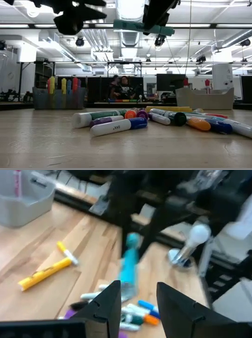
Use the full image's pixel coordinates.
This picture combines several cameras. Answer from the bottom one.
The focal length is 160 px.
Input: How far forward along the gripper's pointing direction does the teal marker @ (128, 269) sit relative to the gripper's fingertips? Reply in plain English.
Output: In the gripper's forward direction, the gap from the tips to the teal marker @ (128, 269) measures 41 mm.
